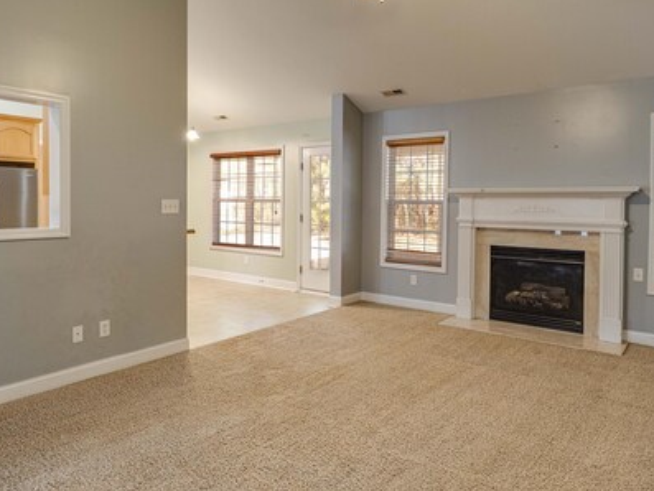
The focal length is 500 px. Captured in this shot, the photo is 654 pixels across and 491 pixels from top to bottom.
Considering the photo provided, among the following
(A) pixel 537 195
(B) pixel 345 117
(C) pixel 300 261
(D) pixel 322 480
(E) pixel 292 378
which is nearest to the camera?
(D) pixel 322 480

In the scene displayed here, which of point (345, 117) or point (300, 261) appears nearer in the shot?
point (345, 117)

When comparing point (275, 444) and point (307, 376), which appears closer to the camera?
point (275, 444)

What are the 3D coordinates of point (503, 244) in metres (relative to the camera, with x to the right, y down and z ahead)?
(1.90, -0.02, 5.38)

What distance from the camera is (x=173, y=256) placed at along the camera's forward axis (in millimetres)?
4184

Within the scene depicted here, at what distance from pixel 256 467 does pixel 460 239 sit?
12.4 feet

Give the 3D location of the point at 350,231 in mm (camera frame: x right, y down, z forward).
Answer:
(294, -192, 6332)

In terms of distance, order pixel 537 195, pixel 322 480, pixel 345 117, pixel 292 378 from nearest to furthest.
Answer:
pixel 322 480 < pixel 292 378 < pixel 537 195 < pixel 345 117

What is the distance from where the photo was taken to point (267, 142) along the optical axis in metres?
7.60

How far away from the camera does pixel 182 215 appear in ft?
13.8

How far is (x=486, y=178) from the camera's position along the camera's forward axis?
5.52 metres

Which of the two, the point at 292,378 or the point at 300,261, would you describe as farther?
the point at 300,261

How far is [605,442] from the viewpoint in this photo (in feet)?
9.28

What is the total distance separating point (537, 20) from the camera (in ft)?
13.2

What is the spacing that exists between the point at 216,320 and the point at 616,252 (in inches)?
161

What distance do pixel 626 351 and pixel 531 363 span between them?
3.45 feet

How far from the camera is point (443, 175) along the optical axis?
19.2ft

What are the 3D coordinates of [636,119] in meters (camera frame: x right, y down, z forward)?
(2.90, -1.19, 4.61)

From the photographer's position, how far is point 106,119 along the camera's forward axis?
3628mm

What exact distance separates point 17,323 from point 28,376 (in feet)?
1.22

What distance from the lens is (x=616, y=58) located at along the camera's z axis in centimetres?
434

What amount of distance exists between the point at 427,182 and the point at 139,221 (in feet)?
11.4

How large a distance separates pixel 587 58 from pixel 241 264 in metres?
5.65
